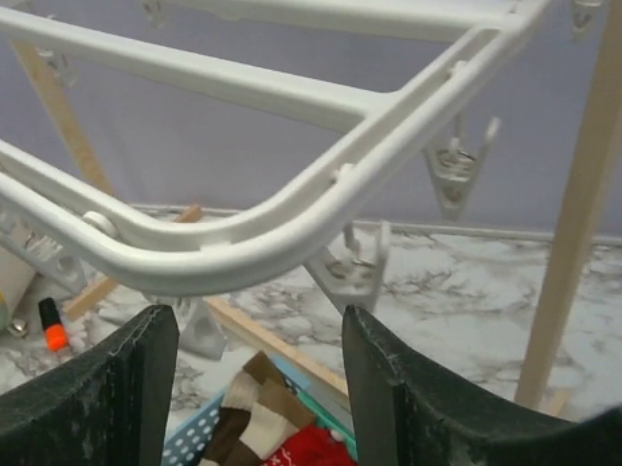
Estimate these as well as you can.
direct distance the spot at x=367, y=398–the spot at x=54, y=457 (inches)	2.4
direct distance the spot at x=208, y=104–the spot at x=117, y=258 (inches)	25.3
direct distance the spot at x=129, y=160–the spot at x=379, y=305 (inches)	19.0
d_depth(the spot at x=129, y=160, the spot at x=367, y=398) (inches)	30.0
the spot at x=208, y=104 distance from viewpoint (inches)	29.3
